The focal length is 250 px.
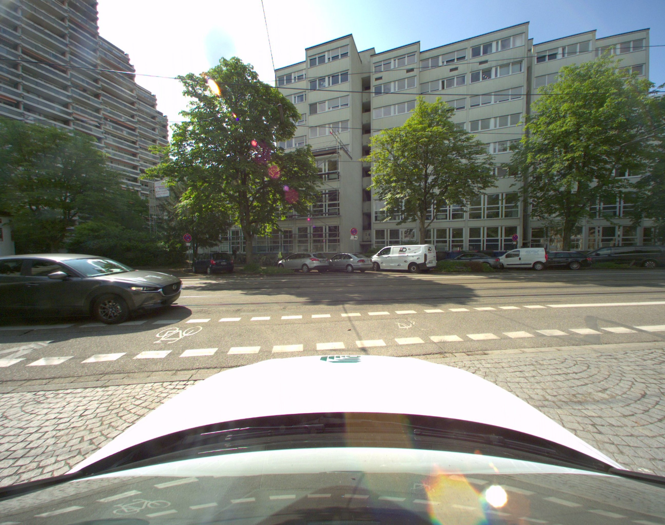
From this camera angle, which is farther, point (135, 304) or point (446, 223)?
point (446, 223)

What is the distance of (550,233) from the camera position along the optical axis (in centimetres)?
2775

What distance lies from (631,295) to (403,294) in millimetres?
7117

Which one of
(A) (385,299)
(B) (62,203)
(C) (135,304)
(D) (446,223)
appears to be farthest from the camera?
(D) (446,223)

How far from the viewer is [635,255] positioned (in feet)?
65.4

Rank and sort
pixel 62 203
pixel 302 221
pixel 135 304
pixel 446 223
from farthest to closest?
pixel 446 223 > pixel 302 221 > pixel 62 203 > pixel 135 304

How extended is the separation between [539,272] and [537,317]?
14318 millimetres

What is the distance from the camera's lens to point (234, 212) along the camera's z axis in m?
21.9

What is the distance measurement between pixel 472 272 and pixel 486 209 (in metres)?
15.5

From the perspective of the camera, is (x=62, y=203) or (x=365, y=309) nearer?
(x=365, y=309)

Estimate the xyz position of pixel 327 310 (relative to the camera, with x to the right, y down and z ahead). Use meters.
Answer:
(-0.25, 1.28, 6.47)

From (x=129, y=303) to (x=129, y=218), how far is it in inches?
1786

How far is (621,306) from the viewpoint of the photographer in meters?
6.49

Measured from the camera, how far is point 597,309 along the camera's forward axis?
625cm

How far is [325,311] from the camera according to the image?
640 centimetres

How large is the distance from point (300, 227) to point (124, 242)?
55.0 ft

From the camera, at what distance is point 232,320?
5.70m

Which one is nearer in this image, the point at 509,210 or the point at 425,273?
the point at 425,273

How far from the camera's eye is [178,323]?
5.45 meters

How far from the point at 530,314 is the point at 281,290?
774 centimetres

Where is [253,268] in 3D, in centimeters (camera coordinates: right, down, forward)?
(-614, 56, 1817)

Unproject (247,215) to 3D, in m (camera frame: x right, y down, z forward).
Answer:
(-6.69, -3.34, 18.54)

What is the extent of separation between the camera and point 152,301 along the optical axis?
21.0 feet
